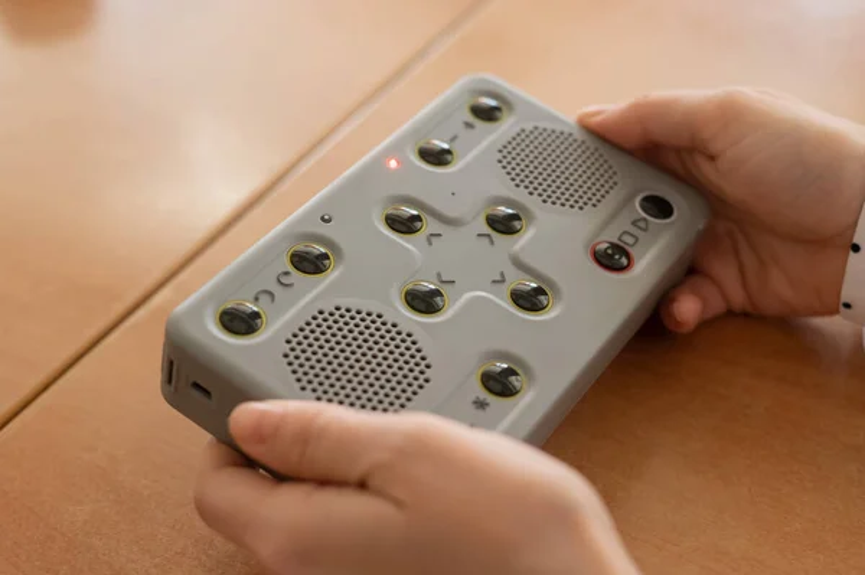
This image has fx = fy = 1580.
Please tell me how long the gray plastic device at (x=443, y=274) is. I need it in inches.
7.5 inches

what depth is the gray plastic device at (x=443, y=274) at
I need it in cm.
53.4 centimetres

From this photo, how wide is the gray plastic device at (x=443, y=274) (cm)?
10.6 centimetres

